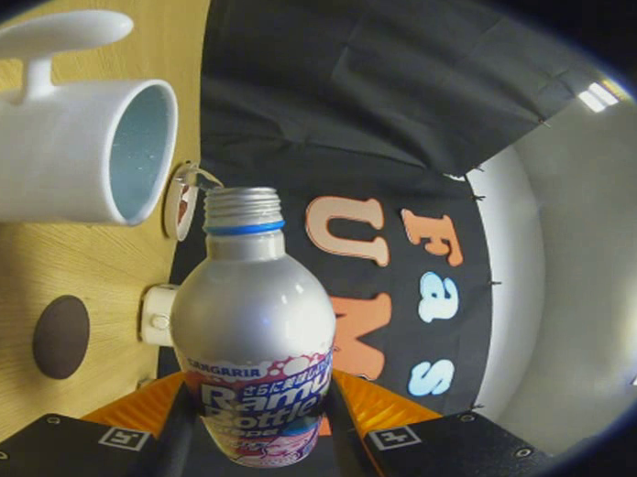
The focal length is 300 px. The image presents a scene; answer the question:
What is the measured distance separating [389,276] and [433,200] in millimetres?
473

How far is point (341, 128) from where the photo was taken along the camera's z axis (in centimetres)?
98.7

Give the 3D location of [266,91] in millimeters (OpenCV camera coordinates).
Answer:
(-130, -516, 800)

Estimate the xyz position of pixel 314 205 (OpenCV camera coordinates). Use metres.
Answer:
(-0.010, -0.136, 1.078)

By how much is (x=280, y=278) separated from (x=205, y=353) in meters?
0.038

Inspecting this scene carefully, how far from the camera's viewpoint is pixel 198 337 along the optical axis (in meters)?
0.087

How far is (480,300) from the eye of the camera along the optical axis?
1172 millimetres

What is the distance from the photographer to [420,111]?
896 millimetres

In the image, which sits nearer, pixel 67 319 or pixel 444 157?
pixel 67 319

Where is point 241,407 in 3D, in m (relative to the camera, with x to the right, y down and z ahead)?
(-0.025, 0.071, 0.091)

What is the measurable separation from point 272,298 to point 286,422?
6.2 cm

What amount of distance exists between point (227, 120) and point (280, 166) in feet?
0.857

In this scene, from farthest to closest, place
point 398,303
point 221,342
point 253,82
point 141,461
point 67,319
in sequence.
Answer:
1. point 398,303
2. point 253,82
3. point 67,319
4. point 221,342
5. point 141,461

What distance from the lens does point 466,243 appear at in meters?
1.244

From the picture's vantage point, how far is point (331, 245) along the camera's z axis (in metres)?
1.044

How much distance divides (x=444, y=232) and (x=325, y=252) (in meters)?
0.559

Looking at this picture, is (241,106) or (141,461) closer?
(141,461)

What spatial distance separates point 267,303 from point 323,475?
1108 millimetres

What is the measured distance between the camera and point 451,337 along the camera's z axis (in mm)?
1060

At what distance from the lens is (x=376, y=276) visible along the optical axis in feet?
3.462

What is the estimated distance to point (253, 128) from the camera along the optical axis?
932 millimetres

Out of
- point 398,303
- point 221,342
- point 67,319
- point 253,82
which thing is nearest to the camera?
point 221,342

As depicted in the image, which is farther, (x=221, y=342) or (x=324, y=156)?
(x=324, y=156)
